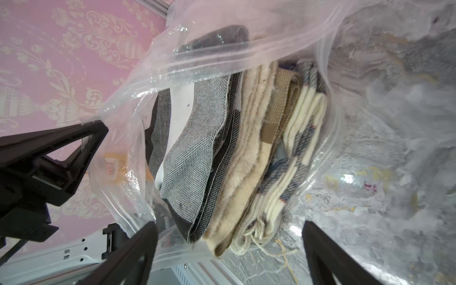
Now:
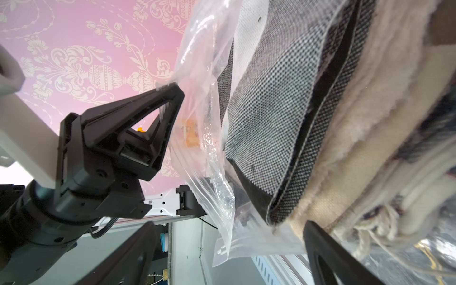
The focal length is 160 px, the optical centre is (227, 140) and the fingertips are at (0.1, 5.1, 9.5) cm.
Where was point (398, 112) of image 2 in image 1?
[253, 170]
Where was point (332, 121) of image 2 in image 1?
[225, 175]
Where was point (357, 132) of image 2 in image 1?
[237, 181]
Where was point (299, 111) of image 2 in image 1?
[206, 171]
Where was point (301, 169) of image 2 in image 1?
[209, 204]
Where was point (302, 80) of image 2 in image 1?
[206, 156]
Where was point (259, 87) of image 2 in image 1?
[185, 156]
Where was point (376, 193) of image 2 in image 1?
[252, 213]
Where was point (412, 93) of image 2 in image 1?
[258, 162]
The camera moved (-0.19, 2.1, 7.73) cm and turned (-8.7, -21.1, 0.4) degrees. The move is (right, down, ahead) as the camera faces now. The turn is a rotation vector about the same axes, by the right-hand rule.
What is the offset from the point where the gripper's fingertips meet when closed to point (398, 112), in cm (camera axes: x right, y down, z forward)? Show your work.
Match in image 1: (253, 170)
Lens distortion: small
Without the rotation = (253, 170) rotated by (8.7, 21.1, -0.4) degrees = (320, 147)
Shift in x = 320 − 398 = -78 px
Pixels from centre = 320 − 227 = 93 px
Depth = (focal length × move right − pixels from centre × move ahead) / shift = (160 × (-0.19) − 93 × 7.73) / (-78) = (-30.4 − 718.89) / (-78) = -749.29 / (-78) = 9.6 cm
Right of the camera ≈ 10.3 cm
Down from the camera ≈ -1.5 cm
Offset = (right, down, depth) − fingertips = (10.3, -1.5, 9.6) − (0.1, 5.1, 9.5) = (10.2, -6.6, 0.1) cm
Between the fingers? no
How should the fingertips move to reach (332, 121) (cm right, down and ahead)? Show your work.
Match in image 1: (225, 175)
Lens distortion: small
Without the rotation = (225, 175) rotated by (8.7, 21.1, -0.4) degrees = (286, 151)
Shift in x = 286 − 332 = -46 px
Pixels from centre = 286 − 227 = 59 px
Depth = (focal length × move right − pixels from centre × move ahead) / shift = (160 × (-0.19) − 59 × 7.73) / (-46) = (-30.4 − 456.07) / (-46) = -486.47 / (-46) = 10.6 cm
Right of the camera ≈ 6.9 cm
Down from the camera ≈ -1.1 cm
Offset = (right, down, depth) − fingertips = (6.9, -1.1, 10.6) − (0.1, 5.1, 9.5) = (6.8, -6.2, 1.1) cm
Between the fingers? no
